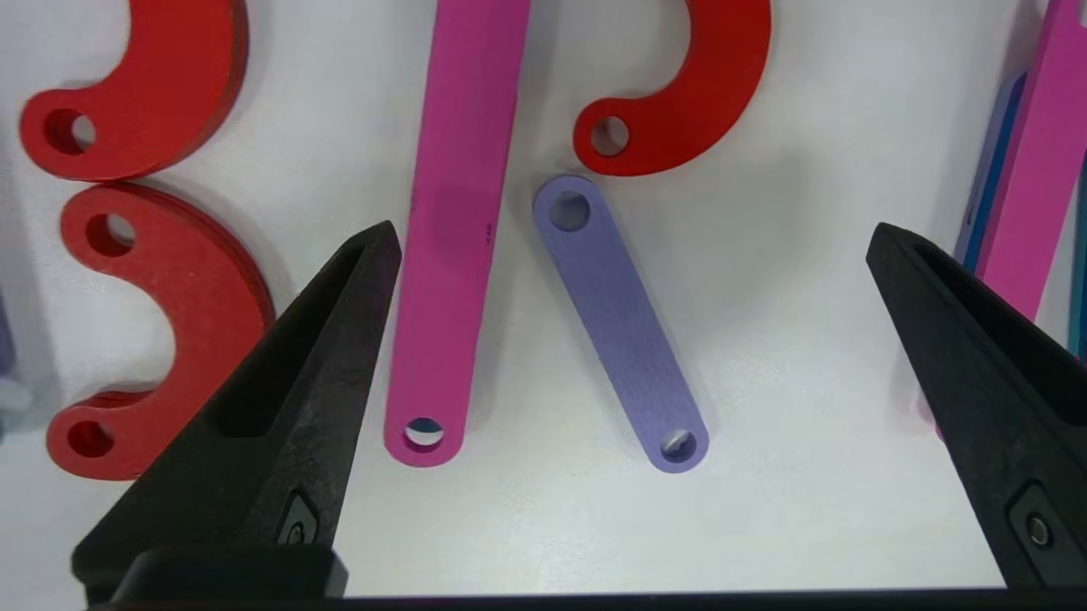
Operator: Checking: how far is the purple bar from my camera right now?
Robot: 15.4 cm
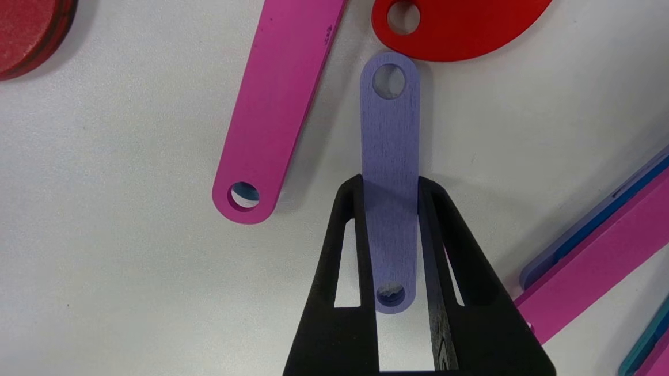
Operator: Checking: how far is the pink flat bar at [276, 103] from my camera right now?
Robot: 10.6 cm
